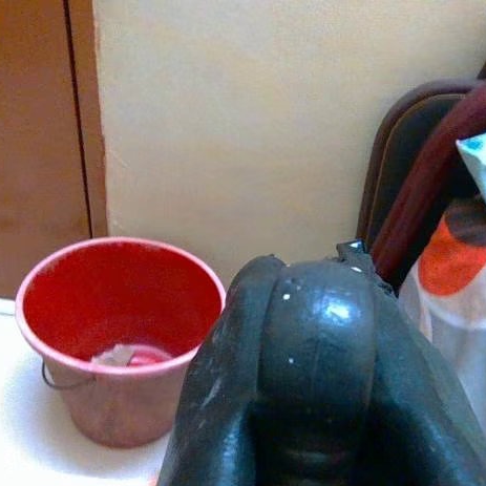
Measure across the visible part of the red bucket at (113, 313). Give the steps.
Actual span ~ 30.7 cm
Endpoints: (70, 416), (145, 240)
Apparent span = sqrt((145 - 70)**2 + (416 - 240)**2) = 191 px
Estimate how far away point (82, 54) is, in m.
0.577
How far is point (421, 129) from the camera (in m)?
0.564
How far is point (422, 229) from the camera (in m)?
0.570
